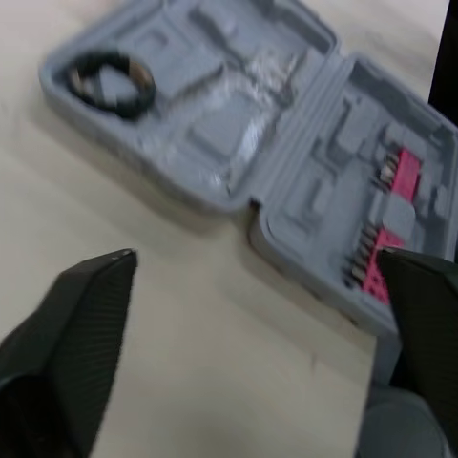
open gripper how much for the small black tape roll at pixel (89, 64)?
~43 mm.
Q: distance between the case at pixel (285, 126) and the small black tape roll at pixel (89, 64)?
~114 mm.
